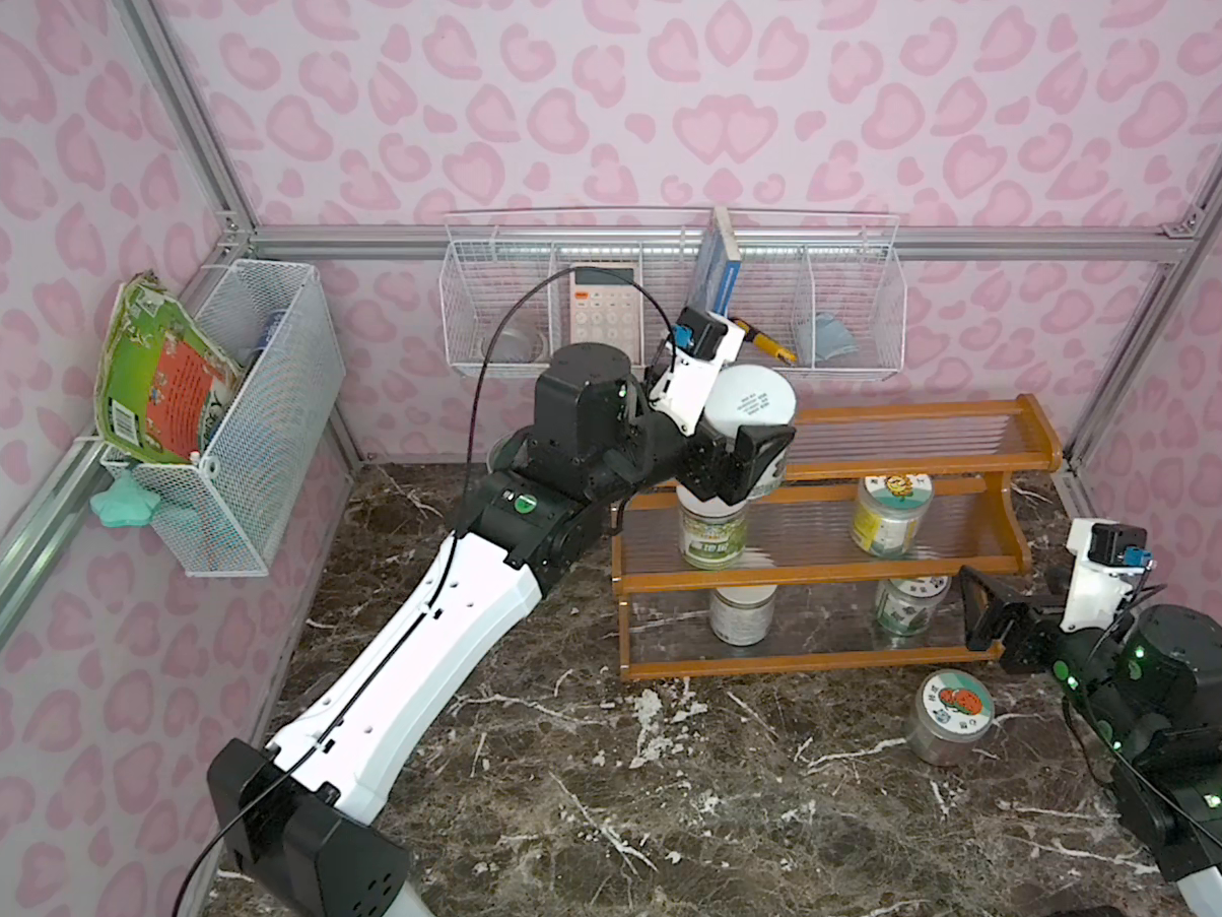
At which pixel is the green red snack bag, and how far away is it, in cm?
(163, 388), 75.5 cm
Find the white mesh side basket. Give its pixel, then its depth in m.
(226, 511), 0.742 m
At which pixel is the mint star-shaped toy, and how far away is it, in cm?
(126, 502), 63.9 cm
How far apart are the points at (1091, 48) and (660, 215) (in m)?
0.506
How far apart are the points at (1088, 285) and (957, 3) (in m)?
0.429
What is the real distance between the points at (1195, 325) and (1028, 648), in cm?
65.9
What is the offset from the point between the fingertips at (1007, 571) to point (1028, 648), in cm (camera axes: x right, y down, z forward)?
-2.1, 5.8, -8.7
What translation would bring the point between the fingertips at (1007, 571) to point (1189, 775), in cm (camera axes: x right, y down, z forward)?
3.4, 12.4, -20.3
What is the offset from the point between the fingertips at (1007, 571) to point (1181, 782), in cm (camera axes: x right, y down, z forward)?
2.5, 12.7, -20.9
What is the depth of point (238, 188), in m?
0.914
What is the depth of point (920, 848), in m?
0.845
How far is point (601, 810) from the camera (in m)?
0.877
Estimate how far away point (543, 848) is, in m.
0.850
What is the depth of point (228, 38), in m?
0.808
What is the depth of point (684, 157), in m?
0.918
